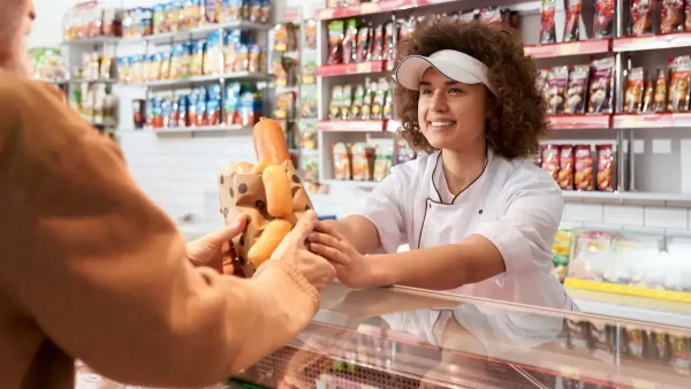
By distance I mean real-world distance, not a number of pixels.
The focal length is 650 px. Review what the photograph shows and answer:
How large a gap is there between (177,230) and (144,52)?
18.5 ft

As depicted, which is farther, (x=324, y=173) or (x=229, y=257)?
(x=324, y=173)

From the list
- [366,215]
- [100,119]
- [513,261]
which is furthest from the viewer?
[100,119]

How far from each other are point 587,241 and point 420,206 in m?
1.50

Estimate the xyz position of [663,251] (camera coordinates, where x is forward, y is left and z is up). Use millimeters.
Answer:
(3139, -1528, -274)

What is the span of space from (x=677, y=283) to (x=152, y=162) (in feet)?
14.9

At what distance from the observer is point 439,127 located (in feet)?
6.91

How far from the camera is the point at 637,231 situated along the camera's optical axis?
134 inches

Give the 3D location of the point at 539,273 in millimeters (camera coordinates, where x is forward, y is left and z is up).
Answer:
(1966, -583, -237)

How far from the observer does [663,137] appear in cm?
335

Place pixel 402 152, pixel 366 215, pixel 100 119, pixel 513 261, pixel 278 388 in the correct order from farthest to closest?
pixel 100 119
pixel 402 152
pixel 366 215
pixel 513 261
pixel 278 388

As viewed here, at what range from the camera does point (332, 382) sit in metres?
1.21

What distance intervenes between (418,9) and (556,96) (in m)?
1.11

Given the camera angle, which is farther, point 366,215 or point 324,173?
point 324,173

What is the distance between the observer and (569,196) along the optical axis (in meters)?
3.44

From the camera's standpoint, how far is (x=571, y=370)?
1072mm

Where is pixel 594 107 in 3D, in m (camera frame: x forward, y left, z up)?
(3.23, -1.23, 0.43)

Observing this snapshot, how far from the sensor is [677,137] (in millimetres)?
3318

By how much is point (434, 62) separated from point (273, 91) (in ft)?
10.2

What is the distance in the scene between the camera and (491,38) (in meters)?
2.13

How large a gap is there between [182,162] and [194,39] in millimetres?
1065

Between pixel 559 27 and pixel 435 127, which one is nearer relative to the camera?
pixel 435 127

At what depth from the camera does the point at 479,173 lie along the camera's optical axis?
215 centimetres
